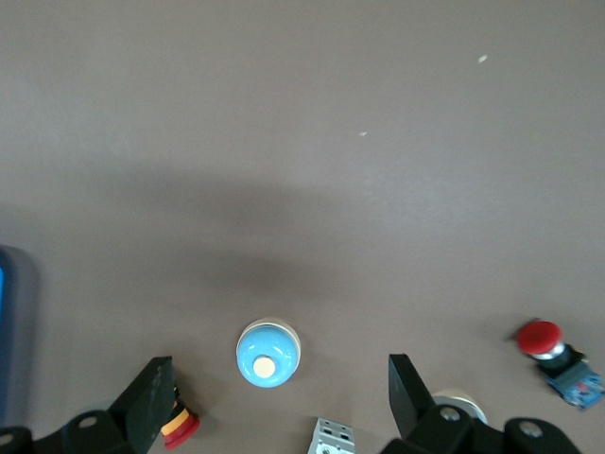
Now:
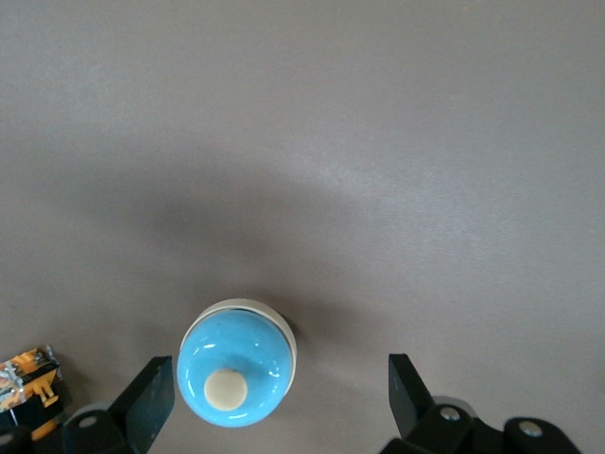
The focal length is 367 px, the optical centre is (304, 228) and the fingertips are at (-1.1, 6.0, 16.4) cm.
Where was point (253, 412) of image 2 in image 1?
[280, 377]
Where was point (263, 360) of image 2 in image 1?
[281, 351]
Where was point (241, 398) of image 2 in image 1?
[272, 370]
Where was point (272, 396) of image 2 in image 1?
[289, 367]
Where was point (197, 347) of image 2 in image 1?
[246, 348]
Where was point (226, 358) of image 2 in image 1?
[261, 352]
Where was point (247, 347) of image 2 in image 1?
[272, 345]
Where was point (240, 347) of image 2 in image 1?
[268, 346]
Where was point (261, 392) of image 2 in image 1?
[283, 366]
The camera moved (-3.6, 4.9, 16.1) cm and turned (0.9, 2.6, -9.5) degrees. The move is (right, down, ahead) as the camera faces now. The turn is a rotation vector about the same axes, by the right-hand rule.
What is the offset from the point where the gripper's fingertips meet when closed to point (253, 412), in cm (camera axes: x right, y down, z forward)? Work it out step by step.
In image 1: (280, 377)
Lens distortion: small
Corrected for the turn = (280, 377) rotated by (-0.9, -2.6, 9.5) degrees = (238, 377)
Parallax in y = 377 − 412 = -35 px
Pixels from centre = 377 − 228 = 149 px
Depth = (focal length × move down − pixels from centre × move ahead) ÷ parallax = (367 × 4.9 − 149 × 16.1) ÷ (-35) = (1798.3 − 2398.9) ÷ (-35) = -600.6 ÷ (-35) = 17.2 cm
Right of the camera = (x − centre x) × depth ÷ focal length = (253 − 304) × 17.2 ÷ 367 = -2.4 cm
Down from the camera = (y − centre y) × depth ÷ focal length = (412 − 228) × 17.2 ÷ 367 = 8.6 cm
From the fingertips = (right, down, depth) − fingertips = (-2.4, 8.6, 17.2) − (-1.1, 6.0, 16.4) = (-1.3, 2.6, 0.8) cm
Between the fingers? no
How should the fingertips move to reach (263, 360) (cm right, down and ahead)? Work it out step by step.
In image 1: (281, 351)
Lens distortion: small
Corrected for the turn = (281, 351) rotated by (-0.9, -2.6, 9.5) degrees = (243, 351)
Parallax in x = 243 − 263 = -20 px
Pixels from centre = 243 − 304 = -61 px
Depth = (focal length × move right − pixels from centre × move ahead) ÷ parallax = (367 × (-3.6) − (-61) × 16.1) ÷ (-20) = (-1321.2 − (-982.1)) ÷ (-20) = -339.1 ÷ (-20) = 17.0 cm
Right of the camera = (x − centre x) × depth ÷ focal length = (263 − 304) × 17.0 ÷ 367 = -1.9 cm
Down from the camera = (y − centre y) × depth ÷ focal length = (360 − 228) × 17.0 ÷ 367 = 6.1 cm
From the fingertips = (right, down, depth) − fingertips = (-1.9, 6.1, 17.0) − (-1.1, 6.0, 16.4) = (-0.8, 0.1, 0.6) cm
Between the fingers? maybe
